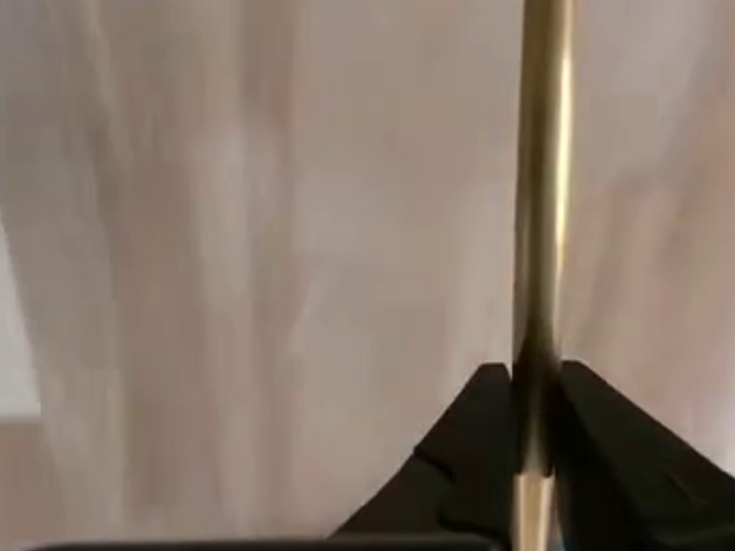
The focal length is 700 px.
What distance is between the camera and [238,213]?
15.2cm

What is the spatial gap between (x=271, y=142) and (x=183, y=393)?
64 mm

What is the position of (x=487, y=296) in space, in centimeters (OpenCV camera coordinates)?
(2.9, 0.5, 16.6)

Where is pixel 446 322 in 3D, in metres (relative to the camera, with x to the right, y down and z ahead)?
(0.020, 0.011, 0.168)

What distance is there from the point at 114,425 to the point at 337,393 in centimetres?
5.2

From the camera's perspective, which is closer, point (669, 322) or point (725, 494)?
point (725, 494)

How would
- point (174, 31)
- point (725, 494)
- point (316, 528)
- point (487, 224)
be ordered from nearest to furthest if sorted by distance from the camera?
point (725, 494)
point (174, 31)
point (487, 224)
point (316, 528)

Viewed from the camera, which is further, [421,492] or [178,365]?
[178,365]

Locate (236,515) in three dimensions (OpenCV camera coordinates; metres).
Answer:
(-0.033, 0.062, 0.187)

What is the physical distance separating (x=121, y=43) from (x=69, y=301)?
0.056 metres

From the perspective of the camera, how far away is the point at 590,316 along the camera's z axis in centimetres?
17.1

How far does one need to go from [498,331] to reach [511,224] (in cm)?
2.8

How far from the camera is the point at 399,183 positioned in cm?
15.2

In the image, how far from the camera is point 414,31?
0.455 feet

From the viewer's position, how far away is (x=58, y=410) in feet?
0.553

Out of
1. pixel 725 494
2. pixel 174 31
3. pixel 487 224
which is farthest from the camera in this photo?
pixel 487 224

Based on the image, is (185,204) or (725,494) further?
(185,204)

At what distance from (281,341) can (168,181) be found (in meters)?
0.044

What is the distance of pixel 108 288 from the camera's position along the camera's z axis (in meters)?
0.157

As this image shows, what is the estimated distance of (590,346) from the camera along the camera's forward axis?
17.5 centimetres

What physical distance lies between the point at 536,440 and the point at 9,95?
0.115 m

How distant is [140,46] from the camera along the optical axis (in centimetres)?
13.6

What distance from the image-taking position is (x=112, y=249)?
153 millimetres
